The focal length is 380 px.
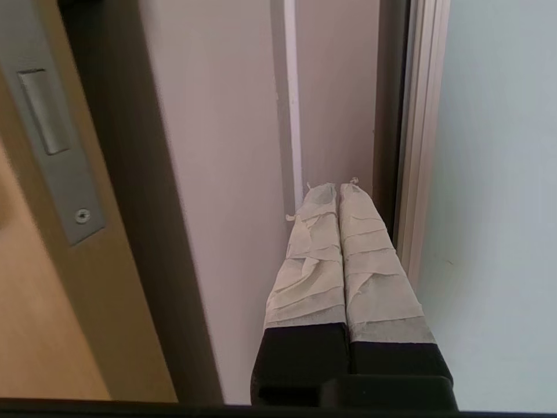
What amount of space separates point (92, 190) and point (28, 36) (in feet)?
0.256

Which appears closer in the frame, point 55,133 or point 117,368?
point 55,133

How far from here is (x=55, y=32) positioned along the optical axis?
0.181 m

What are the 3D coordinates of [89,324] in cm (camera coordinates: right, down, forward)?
(-10.9, 6.6, 21.9)

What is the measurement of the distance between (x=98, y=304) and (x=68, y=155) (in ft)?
0.289

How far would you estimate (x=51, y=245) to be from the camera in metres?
0.192

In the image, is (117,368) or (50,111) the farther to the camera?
(117,368)

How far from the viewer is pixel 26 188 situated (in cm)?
17.8

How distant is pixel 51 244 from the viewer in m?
0.192

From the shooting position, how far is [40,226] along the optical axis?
0.610ft

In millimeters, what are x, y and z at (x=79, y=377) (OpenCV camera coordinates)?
(-126, 107, 240)

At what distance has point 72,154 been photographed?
197mm

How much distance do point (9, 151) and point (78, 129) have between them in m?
0.037

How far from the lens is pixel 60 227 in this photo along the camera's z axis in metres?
0.196

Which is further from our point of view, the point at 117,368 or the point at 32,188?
the point at 117,368

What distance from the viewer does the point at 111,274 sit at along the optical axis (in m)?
0.232

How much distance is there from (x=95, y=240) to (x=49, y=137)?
61 mm

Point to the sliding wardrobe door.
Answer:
(552, 204)
